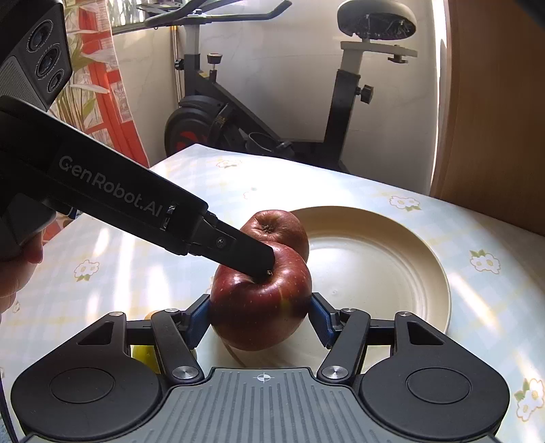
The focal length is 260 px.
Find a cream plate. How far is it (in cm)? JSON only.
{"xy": [368, 263], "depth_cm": 22.4}
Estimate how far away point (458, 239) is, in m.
0.23
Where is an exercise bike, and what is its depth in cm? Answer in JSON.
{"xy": [211, 117], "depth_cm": 85.7}
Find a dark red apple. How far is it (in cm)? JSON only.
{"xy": [254, 316], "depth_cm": 10.8}
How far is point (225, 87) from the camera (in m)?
1.07
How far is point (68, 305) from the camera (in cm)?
23.3
